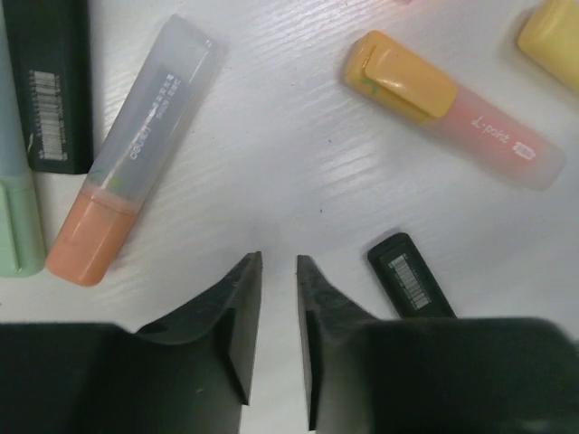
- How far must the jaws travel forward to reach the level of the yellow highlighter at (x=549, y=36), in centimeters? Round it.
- 7 centimeters
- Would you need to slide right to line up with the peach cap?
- No
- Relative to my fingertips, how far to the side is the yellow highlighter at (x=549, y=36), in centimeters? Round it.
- Right: 11 centimeters
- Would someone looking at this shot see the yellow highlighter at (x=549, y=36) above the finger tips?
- Yes
